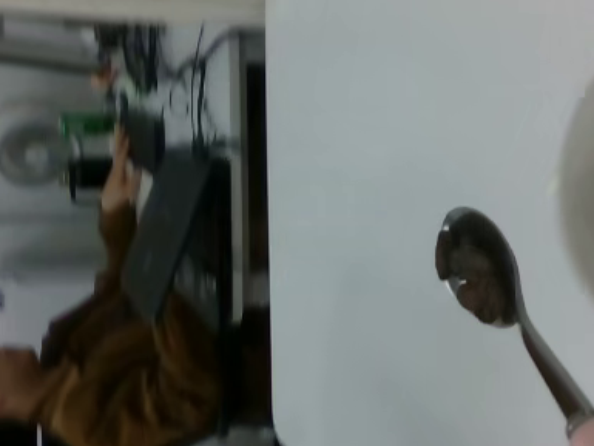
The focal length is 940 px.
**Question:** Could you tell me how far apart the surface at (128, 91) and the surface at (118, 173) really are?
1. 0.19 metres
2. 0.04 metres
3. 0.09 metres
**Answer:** 1

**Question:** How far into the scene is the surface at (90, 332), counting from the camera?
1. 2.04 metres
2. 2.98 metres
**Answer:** 1

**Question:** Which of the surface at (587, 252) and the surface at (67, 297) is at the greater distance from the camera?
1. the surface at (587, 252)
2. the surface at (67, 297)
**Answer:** 2

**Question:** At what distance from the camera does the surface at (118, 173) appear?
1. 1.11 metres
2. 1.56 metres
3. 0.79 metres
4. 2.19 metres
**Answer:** 4

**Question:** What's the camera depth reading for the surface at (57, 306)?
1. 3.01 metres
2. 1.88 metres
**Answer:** 1

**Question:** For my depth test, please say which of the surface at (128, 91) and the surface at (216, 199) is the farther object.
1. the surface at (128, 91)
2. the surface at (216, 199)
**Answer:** 1

